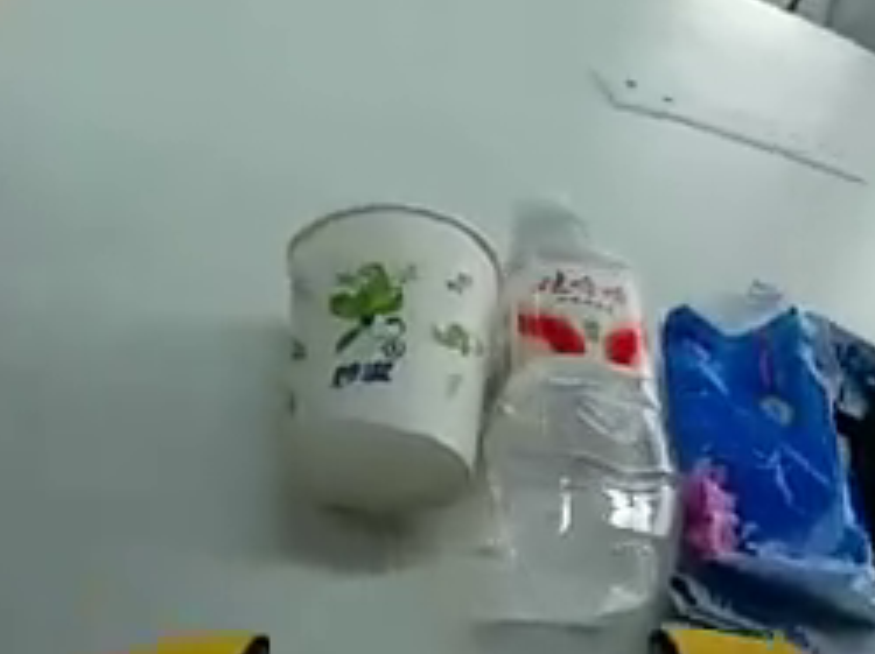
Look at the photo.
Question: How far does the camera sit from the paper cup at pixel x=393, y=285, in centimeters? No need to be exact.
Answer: approx. 21cm

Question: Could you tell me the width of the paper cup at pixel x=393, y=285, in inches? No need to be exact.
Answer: approx. 2in

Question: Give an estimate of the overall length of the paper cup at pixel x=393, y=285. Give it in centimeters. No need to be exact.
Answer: approx. 9cm

